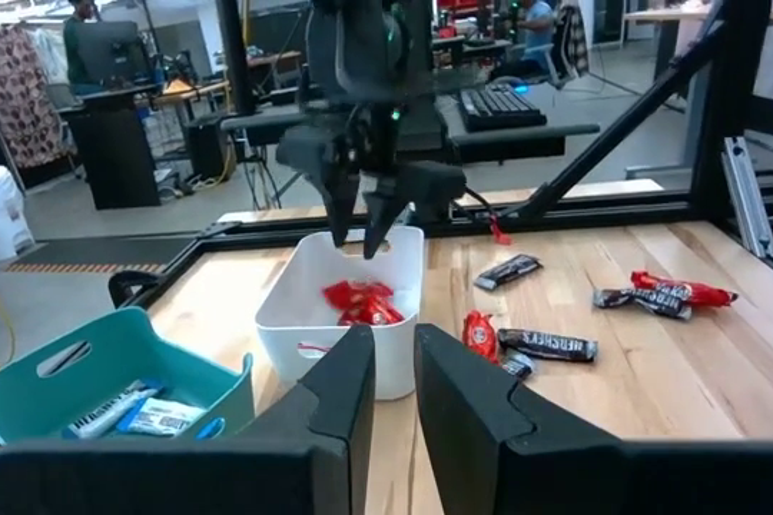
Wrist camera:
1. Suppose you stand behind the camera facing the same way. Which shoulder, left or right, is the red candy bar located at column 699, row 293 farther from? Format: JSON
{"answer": "left"}
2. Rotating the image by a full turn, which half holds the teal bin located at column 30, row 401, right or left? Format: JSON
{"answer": "left"}
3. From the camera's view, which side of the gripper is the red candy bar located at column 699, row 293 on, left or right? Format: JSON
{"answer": "right"}
